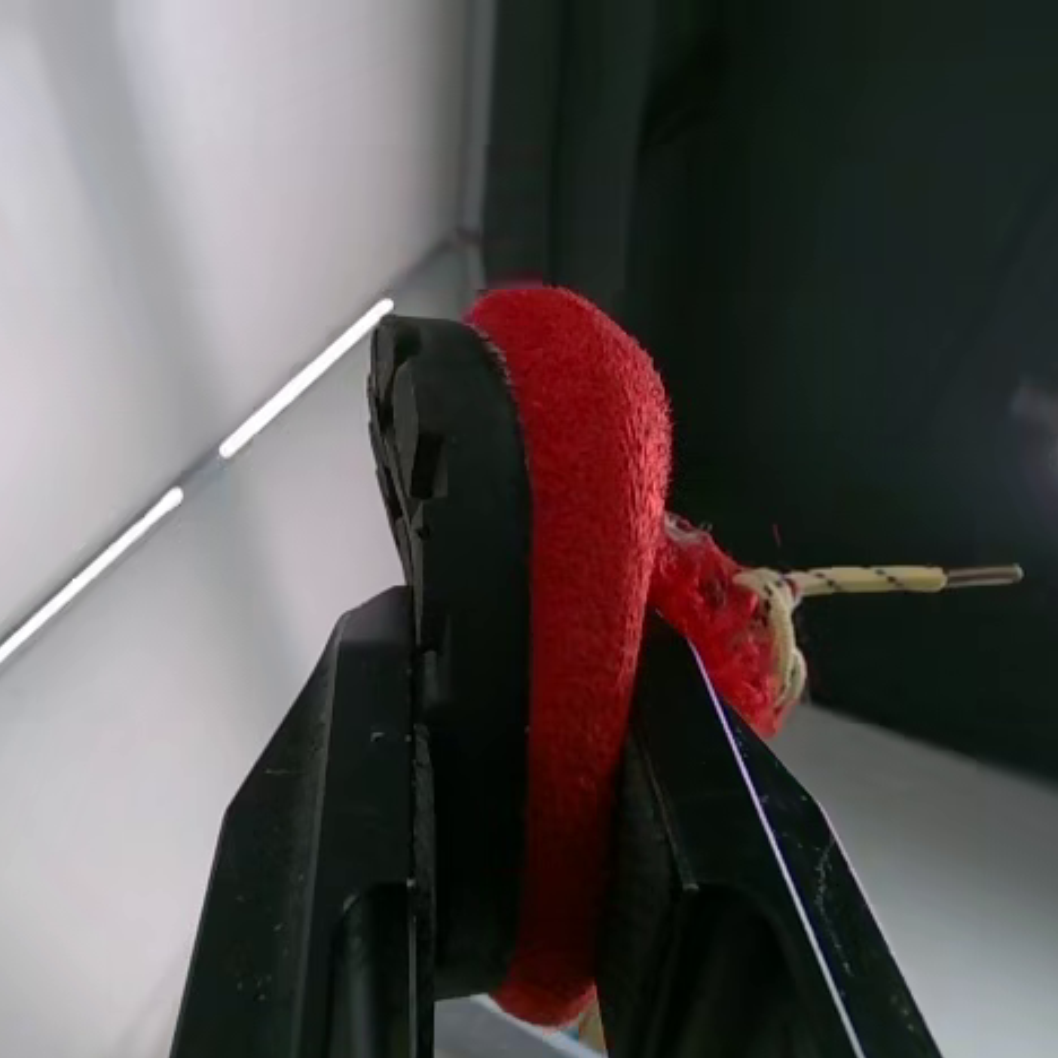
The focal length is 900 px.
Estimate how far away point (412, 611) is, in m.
0.076
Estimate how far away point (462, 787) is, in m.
0.068
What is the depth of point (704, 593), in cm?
10.0
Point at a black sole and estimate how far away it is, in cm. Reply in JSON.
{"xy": [446, 430], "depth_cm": 7.4}
